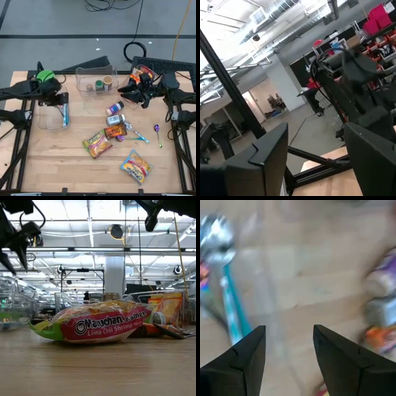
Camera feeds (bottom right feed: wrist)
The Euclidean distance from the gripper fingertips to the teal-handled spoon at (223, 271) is 5 in.
